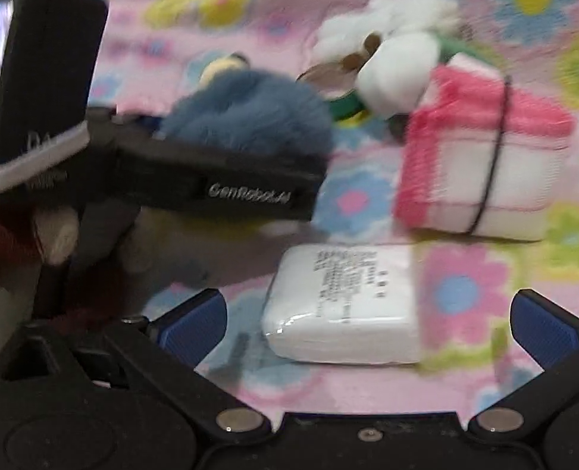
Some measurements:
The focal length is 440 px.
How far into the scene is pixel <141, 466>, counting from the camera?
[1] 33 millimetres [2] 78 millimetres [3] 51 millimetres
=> 3
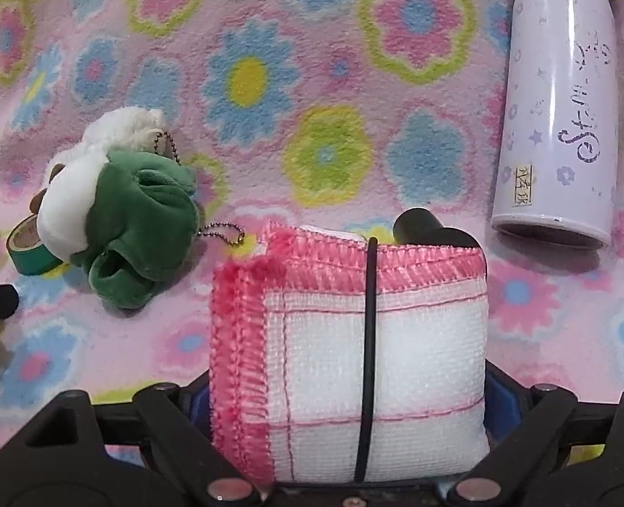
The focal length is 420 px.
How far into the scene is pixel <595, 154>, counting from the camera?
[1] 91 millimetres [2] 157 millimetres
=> 2
